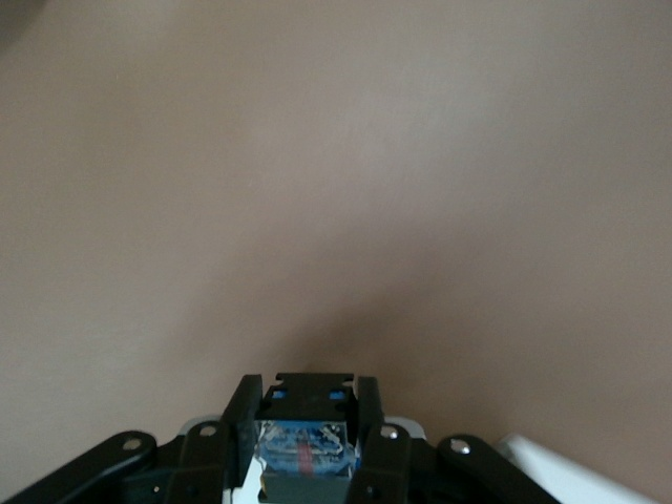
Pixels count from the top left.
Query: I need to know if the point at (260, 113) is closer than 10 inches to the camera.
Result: Nope.
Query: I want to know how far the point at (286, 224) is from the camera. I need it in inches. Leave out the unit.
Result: 15
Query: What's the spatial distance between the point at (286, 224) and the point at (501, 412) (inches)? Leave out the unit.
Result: 10
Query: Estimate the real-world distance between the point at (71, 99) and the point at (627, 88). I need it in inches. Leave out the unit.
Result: 19
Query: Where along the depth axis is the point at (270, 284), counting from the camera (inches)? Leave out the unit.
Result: 15
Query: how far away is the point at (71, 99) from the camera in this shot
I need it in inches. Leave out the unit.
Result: 15
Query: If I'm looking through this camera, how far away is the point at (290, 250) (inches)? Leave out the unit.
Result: 15
